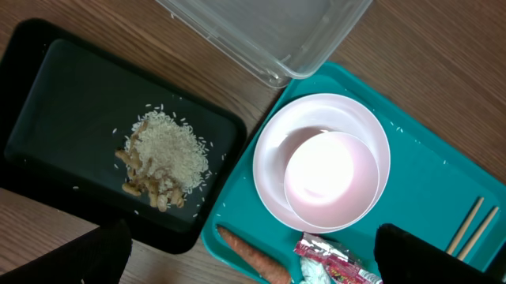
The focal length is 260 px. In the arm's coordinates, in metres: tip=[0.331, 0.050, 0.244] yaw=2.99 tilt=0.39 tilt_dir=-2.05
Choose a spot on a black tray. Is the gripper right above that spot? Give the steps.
Black tray: at (84, 91)
Where the gripper would land: (228, 150)
Offset right in the picture ≈ -0.177 m
Offset up in the picture ≈ 0.074 m
Picture right, in the arm's axes = (cos(yaw), sin(yaw)) = (cos(2.99), sin(2.99)) = (-0.989, 0.151)
Picture up, in the arm's axes = (-sin(yaw), cos(yaw)) = (-0.151, -0.989)
Move = offset right * picture right + offset up * picture up = -0.177 * (-0.989, 0.151) + 0.074 * (-0.151, -0.989) = (0.164, -0.100) m
Target = tip + move = (0.331, 0.050) + (0.164, -0.100) = (0.495, -0.050) m
Length of the move = sqrt(0.164^2 + (-0.100)^2) = 0.192 m
Lined up (within 0.02 m)? 0.192 >= 0.02, so no
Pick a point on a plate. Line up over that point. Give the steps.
Plate: at (322, 113)
Where the gripper would land: (228, 150)
Offset right in the picture ≈ 0.122 m
Offset up in the picture ≈ 0.050 m
Picture right, in the arm's axes = (cos(yaw), sin(yaw)) = (cos(2.99), sin(2.99)) = (-0.989, 0.151)
Picture up, in the arm's axes = (-sin(yaw), cos(yaw)) = (-0.151, -0.989)
Move = offset right * picture right + offset up * picture up = 0.122 * (-0.989, 0.151) + 0.050 * (-0.151, -0.989) = (-0.128, -0.031) m
Target = tip + move = (0.331, 0.050) + (-0.128, -0.031) = (0.203, 0.019) m
Length of the move = sqrt((-0.128)^2 + (-0.031)^2) = 0.132 m
Already lined up (within 0.02 m)? 0.132 >= 0.02, so no
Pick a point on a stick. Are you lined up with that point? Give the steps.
Stick: at (457, 237)
Where the gripper would land: (228, 150)
Offset right in the picture ≈ 0.350 m
Offset up in the picture ≈ -0.139 m
Picture right, in the arm's axes = (cos(yaw), sin(yaw)) = (cos(2.99), sin(2.99)) = (-0.989, 0.151)
Picture up, in the arm's axes = (-sin(yaw), cos(yaw)) = (-0.151, -0.989)
Move = offset right * picture right + offset up * picture up = 0.350 * (-0.989, 0.151) + (-0.139) * (-0.151, -0.989) = (-0.325, 0.190) m
Target = tip + move = (0.331, 0.050) + (-0.325, 0.190) = (0.006, 0.240) m
Length of the move = sqrt((-0.325)^2 + 0.190^2) = 0.376 m
Lined up (within 0.02 m)? 0.376 >= 0.02, so no
